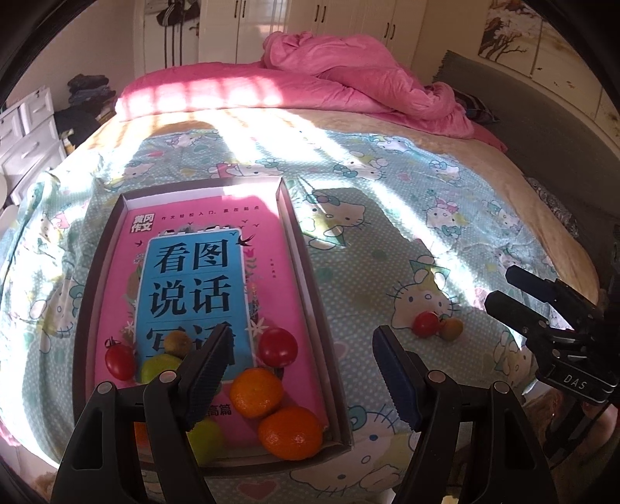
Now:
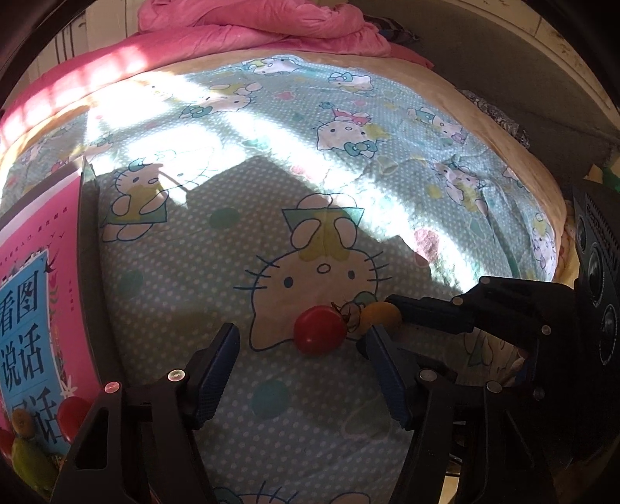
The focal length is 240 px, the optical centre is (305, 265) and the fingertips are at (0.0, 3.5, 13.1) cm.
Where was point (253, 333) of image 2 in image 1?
[393, 319]
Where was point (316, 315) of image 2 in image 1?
[427, 315]
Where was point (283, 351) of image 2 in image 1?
[405, 332]
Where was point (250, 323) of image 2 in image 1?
[392, 314]
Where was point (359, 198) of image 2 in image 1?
[448, 263]
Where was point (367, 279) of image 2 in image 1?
[447, 308]
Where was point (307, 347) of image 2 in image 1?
[418, 332]
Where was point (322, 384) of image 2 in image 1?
[421, 354]
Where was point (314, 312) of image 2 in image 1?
[426, 313]
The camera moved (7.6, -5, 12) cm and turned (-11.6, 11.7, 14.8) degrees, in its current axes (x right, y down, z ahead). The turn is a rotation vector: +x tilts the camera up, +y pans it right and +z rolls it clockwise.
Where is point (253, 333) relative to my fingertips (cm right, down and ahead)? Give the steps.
Match in image 1: (393, 319)
Lens distortion: too large to triangulate
Estimated depth ≈ 12.9 cm
Right of the camera ≈ -2.9 cm
Down from the camera ≈ 3.8 cm
Offset = (right, down, depth) − fingertips = (-2.9, 3.8, 12.9) − (0.0, 3.5, 13.1) = (-2.9, 0.3, -0.2) cm
Between the fingers? maybe
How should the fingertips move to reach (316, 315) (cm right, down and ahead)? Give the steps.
Match in image 1: (427, 315)
Lens distortion: significant, but it mostly cancels in the depth
With the camera's turn undone = (427, 315) rotated by (11.6, -11.7, -14.8) degrees = (372, 240)
Shift in y = 240 − 315 = -75 px
Pixels from centre = 240 − 265 = -25 px
Depth = (focal length × move down − pixels from centre × move ahead) / shift = (240 × (-5) − (-25) × 12) / (-75) = (-1200 − (-300)) / (-75) = -900 / (-75) = 12.0 cm
Right of the camera = (x − centre x) × depth / focal length = (316 − 305) × 12.0 / 240 = 0.6 cm
Down from the camera = (y − centre y) × depth / focal length = (315 − 265) × 12.0 / 240 = 2.5 cm
Offset = (right, down, depth) − fingertips = (0.6, 2.5, 12.0) − (0.0, 3.5, 13.1) = (0.6, -1.0, -1.1) cm
Between the fingers? maybe
